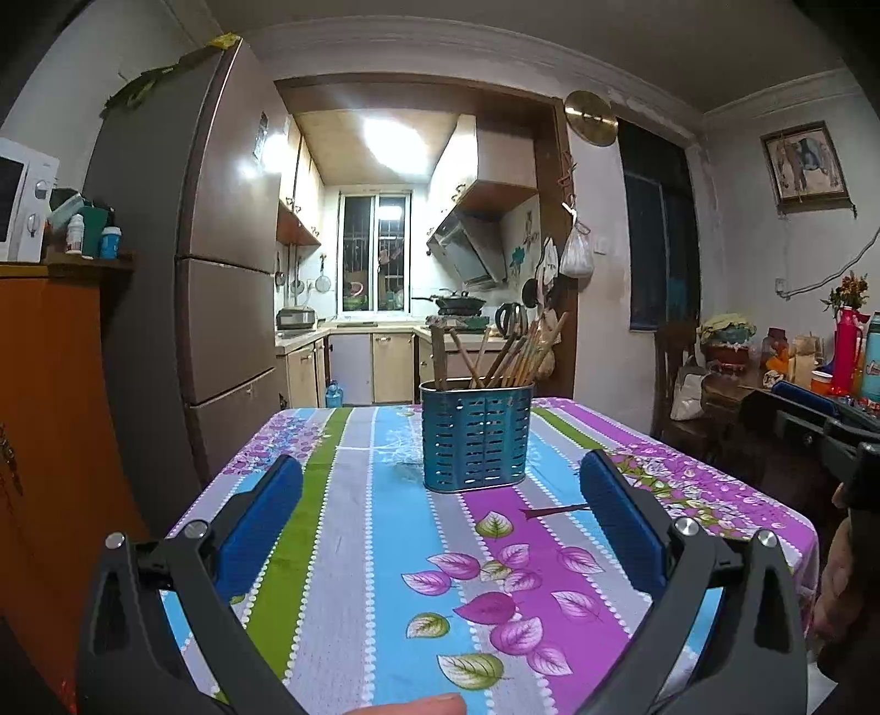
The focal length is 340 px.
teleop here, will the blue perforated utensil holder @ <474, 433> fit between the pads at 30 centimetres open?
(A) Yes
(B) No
(A)
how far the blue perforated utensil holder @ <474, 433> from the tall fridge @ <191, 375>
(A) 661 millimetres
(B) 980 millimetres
(A)
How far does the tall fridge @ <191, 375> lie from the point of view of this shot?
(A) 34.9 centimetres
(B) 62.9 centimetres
(B)
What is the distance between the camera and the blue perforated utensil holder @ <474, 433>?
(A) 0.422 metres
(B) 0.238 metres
(A)
